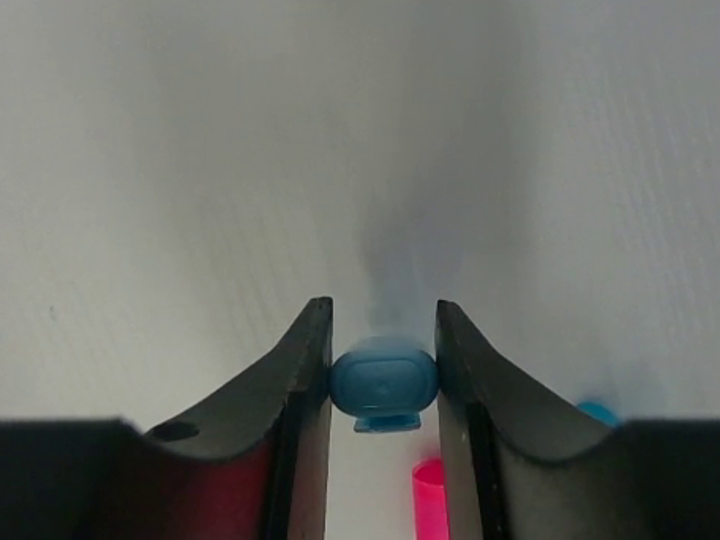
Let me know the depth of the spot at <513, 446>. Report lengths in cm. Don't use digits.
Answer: Six centimetres
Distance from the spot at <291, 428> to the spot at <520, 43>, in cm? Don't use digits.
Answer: Twelve centimetres
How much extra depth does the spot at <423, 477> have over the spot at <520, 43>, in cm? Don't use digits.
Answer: Three centimetres
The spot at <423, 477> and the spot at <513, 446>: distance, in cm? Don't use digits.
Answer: Thirteen centimetres
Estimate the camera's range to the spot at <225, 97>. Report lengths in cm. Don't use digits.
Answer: Seventeen centimetres
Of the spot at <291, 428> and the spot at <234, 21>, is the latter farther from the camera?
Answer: Yes
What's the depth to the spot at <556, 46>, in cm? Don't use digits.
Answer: Fifteen centimetres
